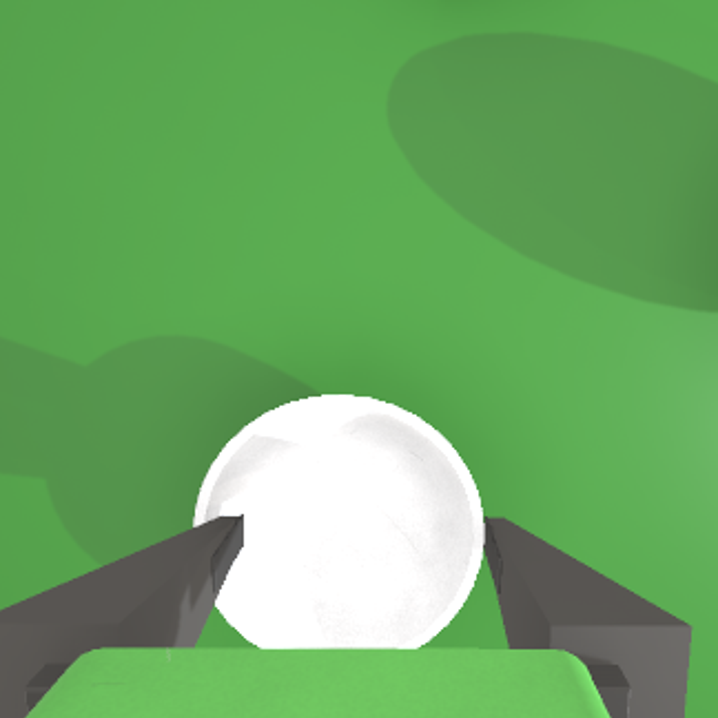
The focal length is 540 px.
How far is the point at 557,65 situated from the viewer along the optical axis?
0.155 metres

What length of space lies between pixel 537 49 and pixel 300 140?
0.077m

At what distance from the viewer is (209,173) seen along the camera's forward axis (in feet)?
0.552

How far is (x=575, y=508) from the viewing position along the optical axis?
17.5 cm

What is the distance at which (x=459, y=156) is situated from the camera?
0.161m

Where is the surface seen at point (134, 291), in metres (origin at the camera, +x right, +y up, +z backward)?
(-0.068, 0.021, -0.176)

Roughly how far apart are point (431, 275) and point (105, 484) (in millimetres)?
126

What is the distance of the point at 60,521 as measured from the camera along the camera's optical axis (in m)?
0.189

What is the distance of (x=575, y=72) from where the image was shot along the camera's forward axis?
0.154m

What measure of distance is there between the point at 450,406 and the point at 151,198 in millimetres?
113

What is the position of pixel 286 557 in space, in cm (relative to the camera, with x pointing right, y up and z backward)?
(-2.2, -6.4, -17.9)

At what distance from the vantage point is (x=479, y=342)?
16.9 centimetres

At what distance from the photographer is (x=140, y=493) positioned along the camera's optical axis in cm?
18.6

